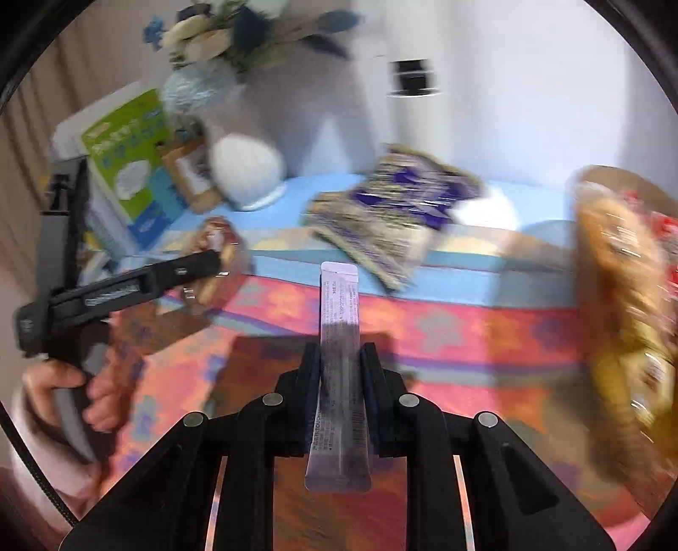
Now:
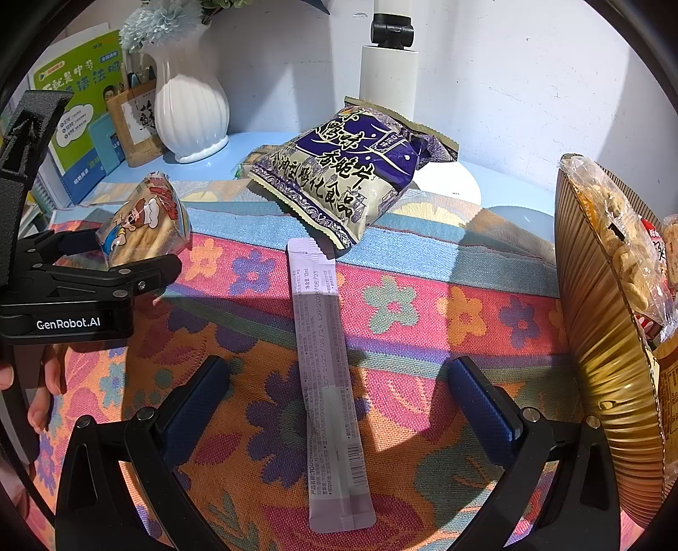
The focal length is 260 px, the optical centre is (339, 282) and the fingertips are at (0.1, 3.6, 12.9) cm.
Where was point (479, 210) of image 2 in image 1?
[513, 235]
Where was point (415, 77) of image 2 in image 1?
[440, 116]
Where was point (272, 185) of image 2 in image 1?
[332, 234]
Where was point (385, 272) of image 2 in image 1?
[434, 304]
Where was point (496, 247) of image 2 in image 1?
[527, 269]
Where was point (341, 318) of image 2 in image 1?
[399, 344]
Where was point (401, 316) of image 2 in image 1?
[446, 339]
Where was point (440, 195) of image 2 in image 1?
[478, 227]
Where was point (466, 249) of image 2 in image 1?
[501, 275]
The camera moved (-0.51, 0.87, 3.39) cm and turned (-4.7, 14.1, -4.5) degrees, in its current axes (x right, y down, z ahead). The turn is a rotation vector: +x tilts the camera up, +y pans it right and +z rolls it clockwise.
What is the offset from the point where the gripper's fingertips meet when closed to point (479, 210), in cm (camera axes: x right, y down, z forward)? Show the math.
Same point in image 1: (513, 235)
Lens distortion: too large to triangulate
Depth ≈ 16.7 cm
Right of the camera ≈ 10.4 cm
Down from the camera ≈ -5.4 cm
From the fingertips = (right, down, depth) - fingertips = (10.4, -5.4, 16.7) - (0.1, 3.6, 12.9) = (10.3, -9.0, 3.8) cm
Between the fingers? no
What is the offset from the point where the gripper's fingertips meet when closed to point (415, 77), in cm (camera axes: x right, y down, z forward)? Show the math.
Same point in image 1: (440, 116)
Lens distortion: too large to triangulate
Depth ≈ 15.8 cm
Right of the camera ≈ 6.2 cm
Down from the camera ≈ -16.9 cm
From the fingertips = (right, down, depth) - fingertips = (6.2, -16.9, 15.8) - (0.1, 3.6, 12.9) = (6.1, -20.5, 2.9) cm
Between the fingers? no
